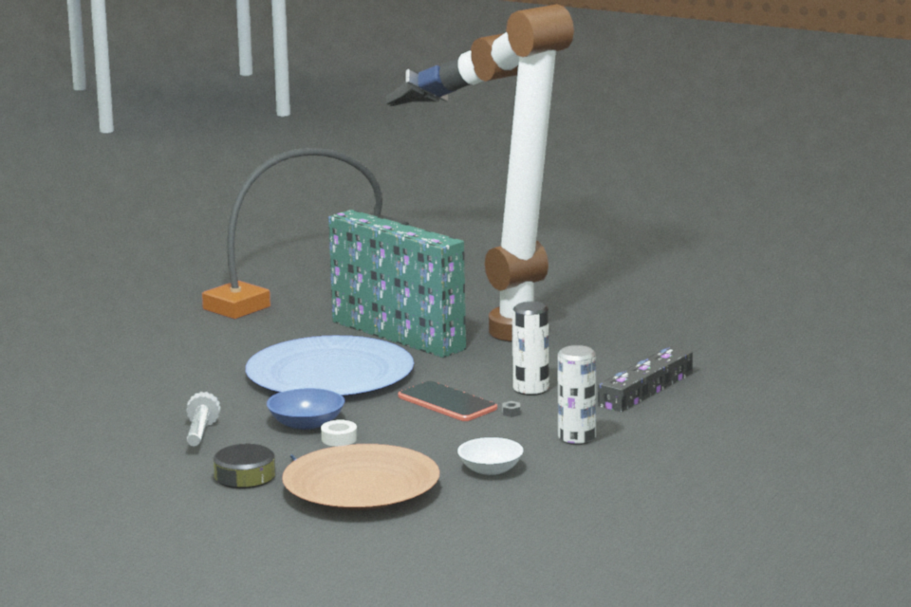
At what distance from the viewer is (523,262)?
3841mm

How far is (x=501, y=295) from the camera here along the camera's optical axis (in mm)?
3881

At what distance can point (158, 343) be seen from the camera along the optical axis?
12.792 feet

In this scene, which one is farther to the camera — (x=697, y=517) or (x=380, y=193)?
(x=380, y=193)

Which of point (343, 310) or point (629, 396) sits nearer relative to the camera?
point (629, 396)

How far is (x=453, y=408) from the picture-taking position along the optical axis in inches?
141.41

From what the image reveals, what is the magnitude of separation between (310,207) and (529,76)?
3.203 ft

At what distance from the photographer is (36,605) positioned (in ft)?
9.913

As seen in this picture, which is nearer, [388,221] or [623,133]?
[388,221]

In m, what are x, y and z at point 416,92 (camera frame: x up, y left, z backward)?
(0.347, 0.065, -4.018)

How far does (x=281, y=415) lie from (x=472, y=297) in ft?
2.140

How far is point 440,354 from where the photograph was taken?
3814 mm

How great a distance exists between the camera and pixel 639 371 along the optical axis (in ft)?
11.951

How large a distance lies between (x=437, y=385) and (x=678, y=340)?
0.427m

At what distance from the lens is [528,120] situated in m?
3.734

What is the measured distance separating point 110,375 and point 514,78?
194.1 cm

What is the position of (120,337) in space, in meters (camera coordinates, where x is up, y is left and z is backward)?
(-0.054, 0.540, -3.932)
